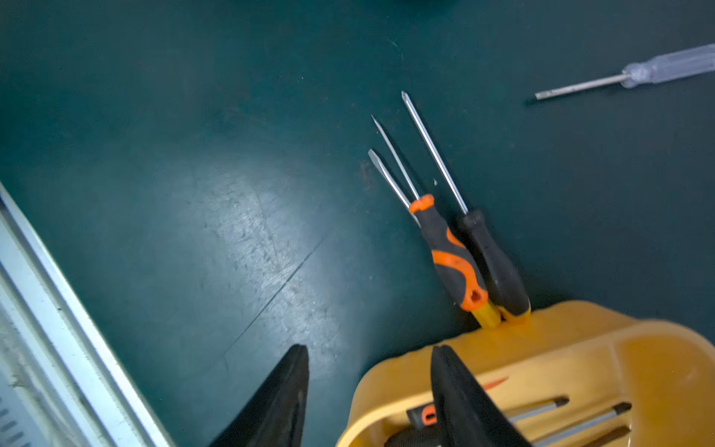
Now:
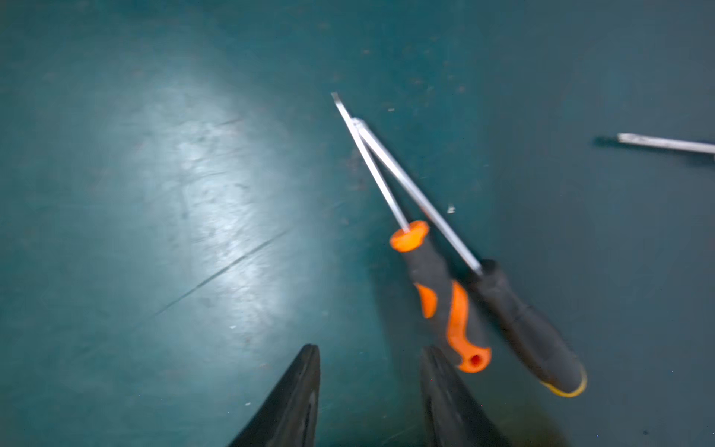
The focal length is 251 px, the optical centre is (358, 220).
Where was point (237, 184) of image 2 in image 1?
[296, 209]
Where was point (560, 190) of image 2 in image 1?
[510, 145]
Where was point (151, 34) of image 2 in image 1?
[232, 140]
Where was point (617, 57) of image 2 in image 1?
[519, 46]
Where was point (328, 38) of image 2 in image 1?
[328, 106]
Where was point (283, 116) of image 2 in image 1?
[313, 159]
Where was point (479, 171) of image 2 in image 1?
[447, 151]
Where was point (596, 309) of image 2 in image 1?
[573, 220]
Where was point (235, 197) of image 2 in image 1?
[297, 217]
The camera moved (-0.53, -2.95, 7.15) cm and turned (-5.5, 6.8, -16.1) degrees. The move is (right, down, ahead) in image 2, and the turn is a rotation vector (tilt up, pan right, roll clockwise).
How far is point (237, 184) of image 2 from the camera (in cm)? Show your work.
Same point in image 1: (296, 209)
Lens distortion: small
Corrected for the turn = (296, 209) rotated by (5.5, -6.8, 16.1) degrees = (272, 162)
Disparity in x = 272 − 237 = 35 px
Pixels from centre = 272 − 358 = -86 px
Depth = (focal length × move right − pixels from centre × move ahead) / disparity = (251 × (-0.53) − (-86) × 7.15) / 35 = (-133.03 − (-614.9)) / 35 = 481.87 / 35 = 13.8 cm
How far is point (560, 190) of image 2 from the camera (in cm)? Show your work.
Same point in image 1: (510, 145)
Lens distortion: small
Corrected for the turn = (510, 145) rotated by (5.5, -6.8, 16.1) degrees = (492, 164)
Disparity in x = 492 − 560 = -68 px
Pixels from centre = 492 − 358 = 134 px
Depth = (focal length × move right − pixels from centre × move ahead) / disparity = (251 × (-0.53) − 134 × 7.15) / (-68) = (-133.03 − 958.1) / (-68) = -1091.13 / (-68) = 16.0 cm
